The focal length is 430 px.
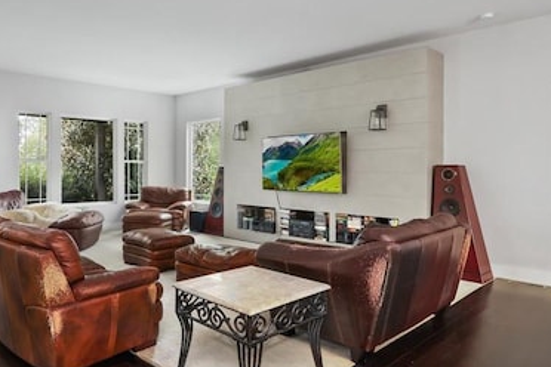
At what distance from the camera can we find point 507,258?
515 cm

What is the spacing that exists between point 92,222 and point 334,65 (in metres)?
4.10

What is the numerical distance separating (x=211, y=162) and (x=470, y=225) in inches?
203

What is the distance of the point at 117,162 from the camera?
836cm

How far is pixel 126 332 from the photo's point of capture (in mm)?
2738

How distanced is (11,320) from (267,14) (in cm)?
353

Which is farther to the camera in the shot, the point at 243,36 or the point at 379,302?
the point at 243,36

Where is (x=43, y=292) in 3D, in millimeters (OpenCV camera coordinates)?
(-1318, 613, 2341)

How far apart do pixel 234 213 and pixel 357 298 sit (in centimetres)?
487

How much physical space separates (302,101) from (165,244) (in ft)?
9.59

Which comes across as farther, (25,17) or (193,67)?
(193,67)

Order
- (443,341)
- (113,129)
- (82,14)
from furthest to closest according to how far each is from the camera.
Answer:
(113,129)
(82,14)
(443,341)

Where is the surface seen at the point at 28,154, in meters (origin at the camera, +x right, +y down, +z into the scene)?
(-4.36, -0.51, 7.09)

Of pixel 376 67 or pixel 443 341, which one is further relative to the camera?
pixel 376 67

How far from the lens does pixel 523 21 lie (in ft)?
15.8

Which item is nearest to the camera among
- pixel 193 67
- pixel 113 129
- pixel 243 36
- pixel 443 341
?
pixel 443 341

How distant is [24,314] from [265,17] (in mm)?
3511

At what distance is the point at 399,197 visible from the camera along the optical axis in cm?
544

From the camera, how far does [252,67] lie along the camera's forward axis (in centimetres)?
667

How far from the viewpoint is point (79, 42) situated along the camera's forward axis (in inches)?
201

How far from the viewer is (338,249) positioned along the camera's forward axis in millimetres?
2949

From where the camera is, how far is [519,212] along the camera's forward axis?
5.03 metres

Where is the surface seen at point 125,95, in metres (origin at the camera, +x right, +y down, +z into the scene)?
(-3.11, -1.82, 8.37)
